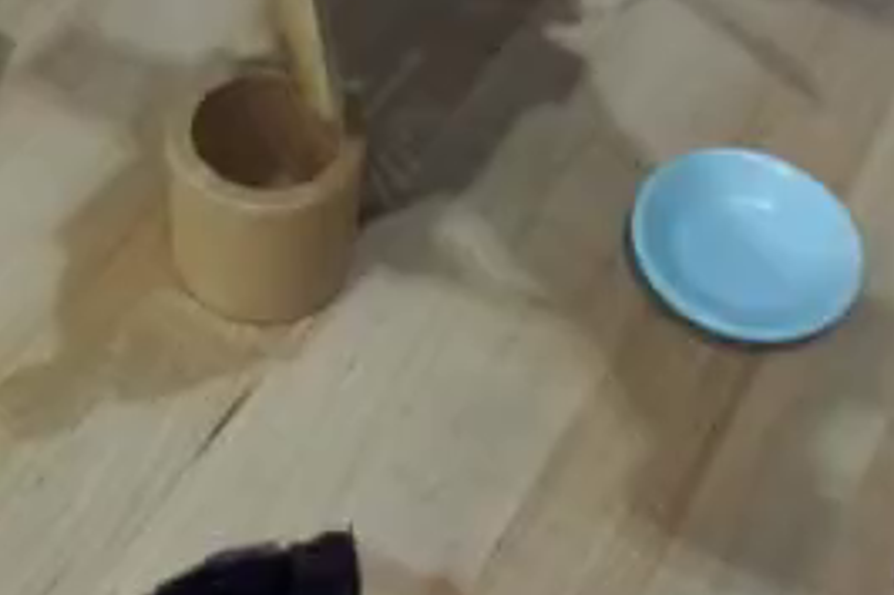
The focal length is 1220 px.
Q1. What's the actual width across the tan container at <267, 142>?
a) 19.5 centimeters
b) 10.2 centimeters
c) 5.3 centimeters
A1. c

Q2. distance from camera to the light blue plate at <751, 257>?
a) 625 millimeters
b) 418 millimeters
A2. b

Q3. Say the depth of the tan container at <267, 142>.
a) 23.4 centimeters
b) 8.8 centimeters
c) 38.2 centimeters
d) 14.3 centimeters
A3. c

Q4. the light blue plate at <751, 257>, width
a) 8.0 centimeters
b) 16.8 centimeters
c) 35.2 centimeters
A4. a

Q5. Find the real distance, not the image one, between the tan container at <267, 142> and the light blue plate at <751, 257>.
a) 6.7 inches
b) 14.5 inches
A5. a

